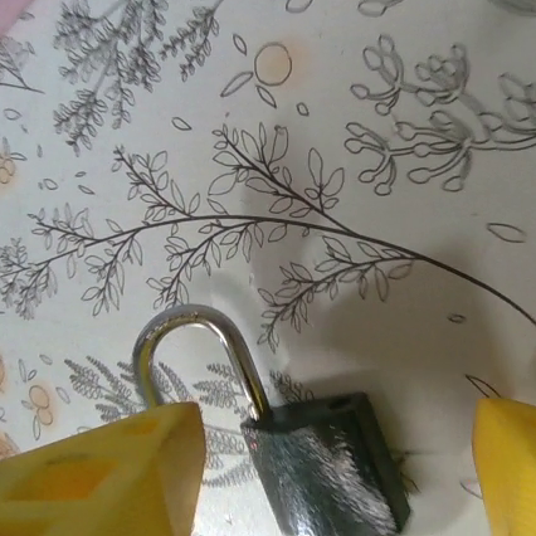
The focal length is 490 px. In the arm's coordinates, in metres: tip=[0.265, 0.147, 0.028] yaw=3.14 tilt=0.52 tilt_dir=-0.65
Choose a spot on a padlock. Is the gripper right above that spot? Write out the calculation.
Padlock: at (325, 467)
Where the gripper would land: (363, 397)
Offset right in the picture ≈ -0.007 m
Offset up in the picture ≈ -0.014 m
Picture right, in the arm's axes = (cos(yaw), sin(yaw)) = (cos(3.14), sin(3.14)) = (-1.000, 0.002)
Picture up, in the arm's axes = (-sin(yaw), cos(yaw)) = (-0.002, -1.000)
Move = offset right × picture right + offset up × picture up = -0.007 × (-1.000, 0.002) + (-0.014) × (-0.002, -1.000) = (0.007, 0.014) m
Goal = tip + move = (0.265, 0.147) + (0.007, 0.014) = (0.272, 0.161) m
Length of the move = √(0.007² + 0.014²) = 0.016 m
Lined up (within 0.02 m)? 0.016 < 0.02, so yes
